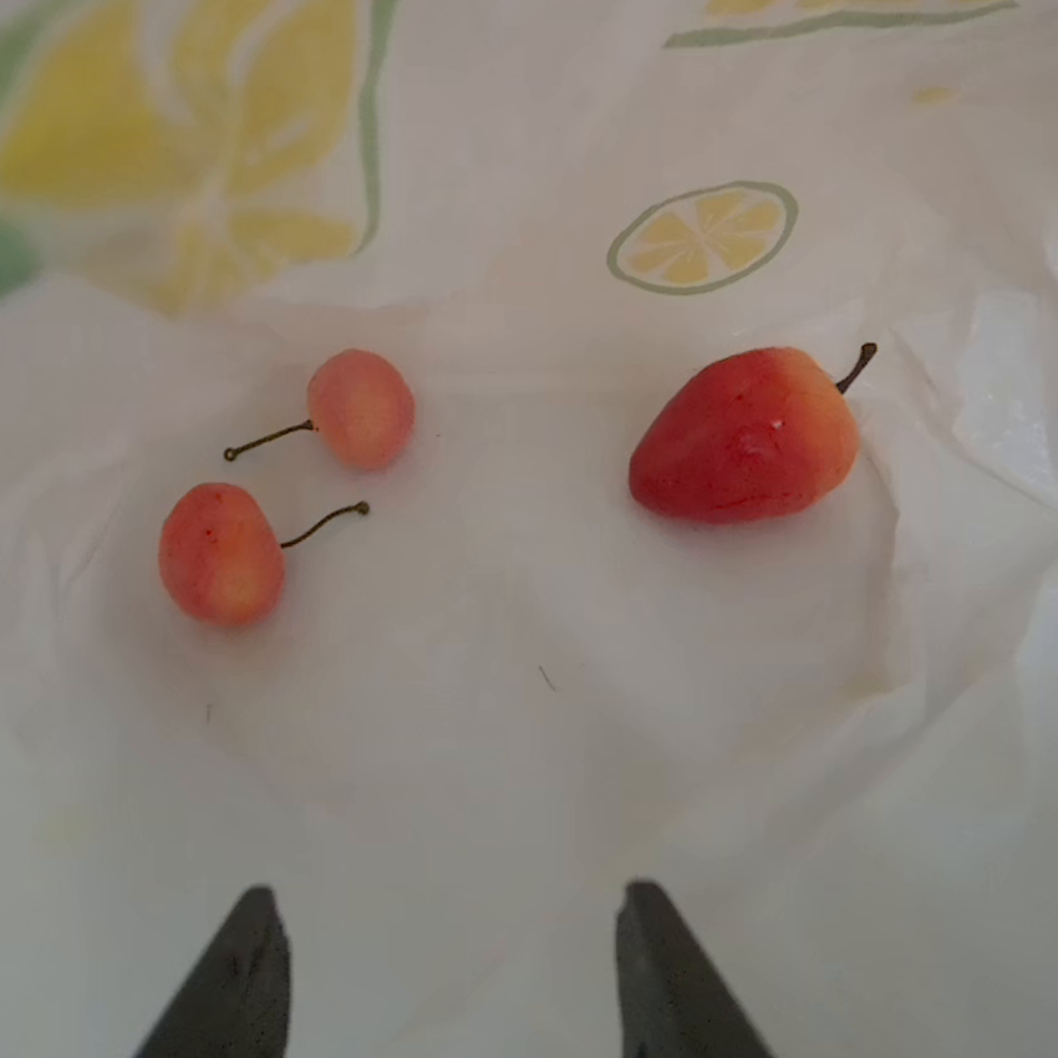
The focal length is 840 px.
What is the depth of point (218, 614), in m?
0.263
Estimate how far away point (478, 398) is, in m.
0.329
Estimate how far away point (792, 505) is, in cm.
27.4
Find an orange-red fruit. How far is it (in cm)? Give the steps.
Location: (744, 451)
Edge pixels: (632, 457), (852, 417)
Size in pixels = sqrt((852 - 632)**2 + (457 - 417)**2) = 224 px
Actual size ~ 7.0 cm
Depth = focal length * actual size / size in pixels = 840 * 7.0 / 224 = 26.2 cm
